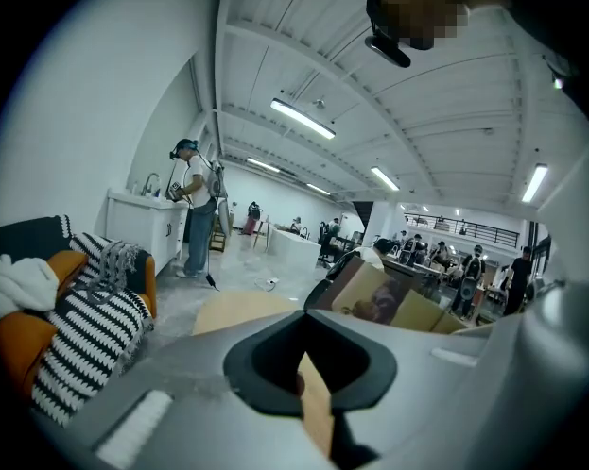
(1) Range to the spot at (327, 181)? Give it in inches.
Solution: approximately 198.2 inches
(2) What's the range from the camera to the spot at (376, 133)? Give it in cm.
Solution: approximately 203.4 centimetres
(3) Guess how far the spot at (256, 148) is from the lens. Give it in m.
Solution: approximately 4.143 metres
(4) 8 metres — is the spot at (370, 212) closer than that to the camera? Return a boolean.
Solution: true
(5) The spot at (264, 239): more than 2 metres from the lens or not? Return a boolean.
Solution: true
